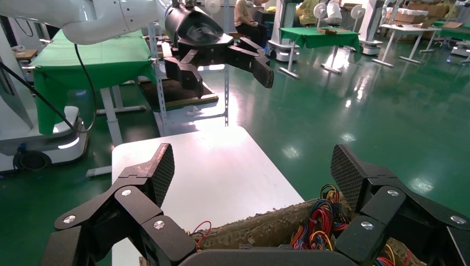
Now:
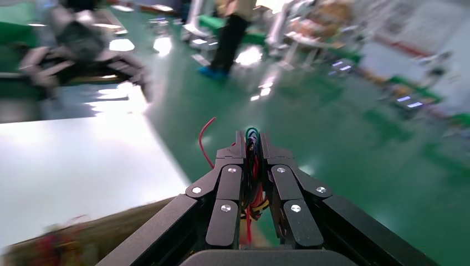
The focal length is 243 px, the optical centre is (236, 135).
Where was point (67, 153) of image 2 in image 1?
[181, 164]
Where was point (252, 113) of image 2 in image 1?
[347, 119]
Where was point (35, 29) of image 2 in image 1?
[153, 63]
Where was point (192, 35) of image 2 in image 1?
[274, 50]
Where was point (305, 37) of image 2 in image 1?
[404, 27]
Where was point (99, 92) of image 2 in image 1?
[201, 111]
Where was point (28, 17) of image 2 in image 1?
[147, 54]
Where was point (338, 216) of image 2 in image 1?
on the gripper
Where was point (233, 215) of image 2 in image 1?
on the gripper
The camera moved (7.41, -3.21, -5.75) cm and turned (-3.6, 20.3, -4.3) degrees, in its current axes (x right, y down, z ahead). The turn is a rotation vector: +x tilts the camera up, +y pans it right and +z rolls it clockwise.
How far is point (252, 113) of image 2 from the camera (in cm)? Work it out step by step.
Match in image 1: (347, 119)
Lens distortion: small
Corrected for the turn = (347, 119) rotated by (3.6, -20.3, 4.3) degrees = (256, 110)
Shift in x = 256 - 252 = 4 px, too small to triangulate
Depth ~ 277.8 cm
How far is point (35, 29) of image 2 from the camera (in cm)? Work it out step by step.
Match in image 1: (153, 63)
Lens distortion: small
Corrected for the turn = (153, 63) rotated by (3.6, -20.3, 4.3) degrees = (43, 17)
Shift in y = 17 - 29 = -12 px
Pixels from centre = 17 - 135 = -118 px
Depth = (focal length * move down - pixels from centre * move ahead) / shift = (243 * (-3.21) - (-118) * (-5.75)) / (-12) = (-780.03 - 678.5) / (-12) = -1458.53 / (-12) = 121.5 cm
